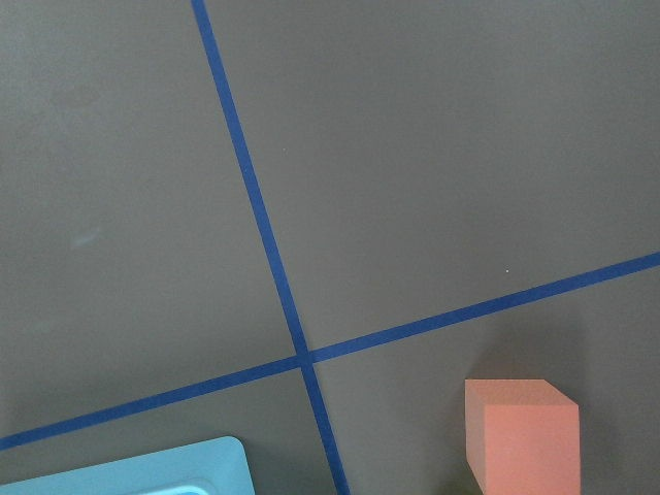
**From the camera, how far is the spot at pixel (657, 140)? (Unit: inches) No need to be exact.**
14 inches from the camera.

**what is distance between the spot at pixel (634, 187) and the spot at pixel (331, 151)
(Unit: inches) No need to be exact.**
About 9 inches apart.

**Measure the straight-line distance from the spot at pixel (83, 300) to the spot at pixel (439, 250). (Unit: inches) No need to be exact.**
I get 11 inches.

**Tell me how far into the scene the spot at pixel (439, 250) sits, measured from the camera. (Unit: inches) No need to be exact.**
Somewhere near 14 inches.

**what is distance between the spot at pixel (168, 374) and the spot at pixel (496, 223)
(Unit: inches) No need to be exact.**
It comes to 11 inches.

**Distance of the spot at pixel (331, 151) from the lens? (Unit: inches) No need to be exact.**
Approximately 14 inches.

